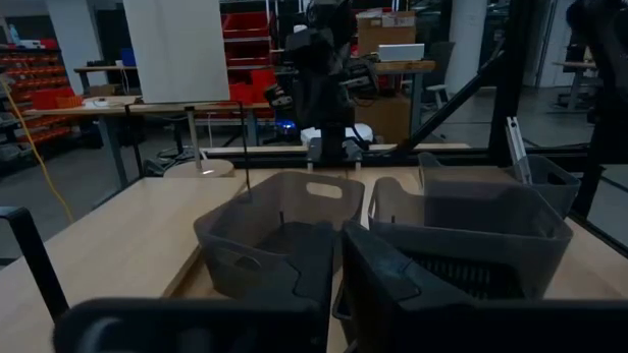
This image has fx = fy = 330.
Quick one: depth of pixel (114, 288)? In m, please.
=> The depth is 0.328 metres.
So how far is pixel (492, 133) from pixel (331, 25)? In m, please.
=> That's roughly 0.436 metres.
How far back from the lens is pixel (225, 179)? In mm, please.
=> It's roughly 596 millimetres from the lens.
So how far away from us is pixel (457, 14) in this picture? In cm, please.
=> I'd say 401.0 centimetres.
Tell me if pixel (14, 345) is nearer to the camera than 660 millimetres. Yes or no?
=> Yes
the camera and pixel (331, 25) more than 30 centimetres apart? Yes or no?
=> Yes
